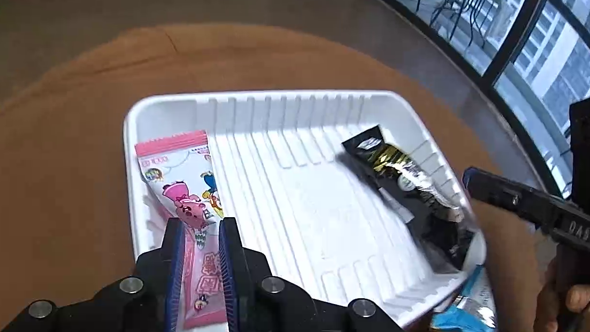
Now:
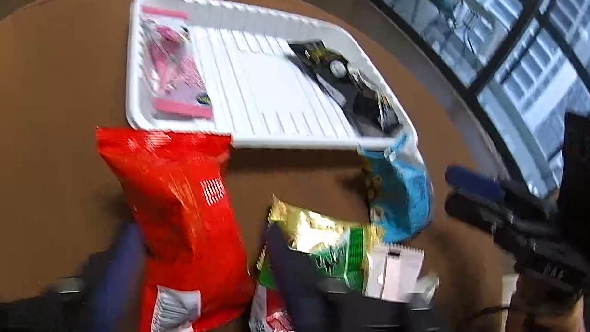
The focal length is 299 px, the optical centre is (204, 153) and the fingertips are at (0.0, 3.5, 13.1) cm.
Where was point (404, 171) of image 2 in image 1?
out of view
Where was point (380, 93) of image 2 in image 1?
[456, 210]
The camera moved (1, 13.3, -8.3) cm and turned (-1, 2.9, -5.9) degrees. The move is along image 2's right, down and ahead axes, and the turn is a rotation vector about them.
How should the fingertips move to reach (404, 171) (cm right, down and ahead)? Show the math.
Match in image 1: out of view, so can't triangulate
Depth ≈ 19.7 cm
Right of the camera ≈ 15.8 cm
Down from the camera ≈ 1.5 cm
Offset = (right, down, depth) - fingertips = (15.8, 1.5, 19.7) - (0.0, 3.5, 13.1) = (15.8, -2.0, 6.6) cm
If I closed now, would that point be between the fingertips? no
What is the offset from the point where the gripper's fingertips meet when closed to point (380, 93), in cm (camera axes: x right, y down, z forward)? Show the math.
Match in image 1: (456, 210)
Lens distortion: too large to triangulate
Depth ≈ 28.5 cm
Right of the camera ≈ 19.5 cm
Down from the camera ≈ -6.6 cm
Offset = (right, down, depth) - fingertips = (19.5, -6.6, 28.5) - (0.0, 3.5, 13.1) = (19.5, -10.1, 15.4) cm
If I closed now, would that point be between the fingertips? no
